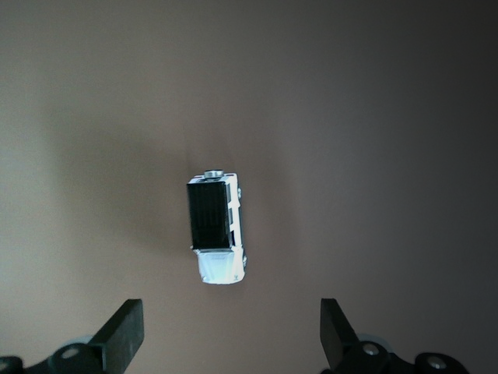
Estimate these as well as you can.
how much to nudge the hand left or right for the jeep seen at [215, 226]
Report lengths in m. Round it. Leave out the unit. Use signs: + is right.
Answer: -0.03
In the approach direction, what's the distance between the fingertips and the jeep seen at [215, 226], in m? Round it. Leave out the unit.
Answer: 0.15
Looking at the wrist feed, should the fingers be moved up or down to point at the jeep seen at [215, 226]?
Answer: up
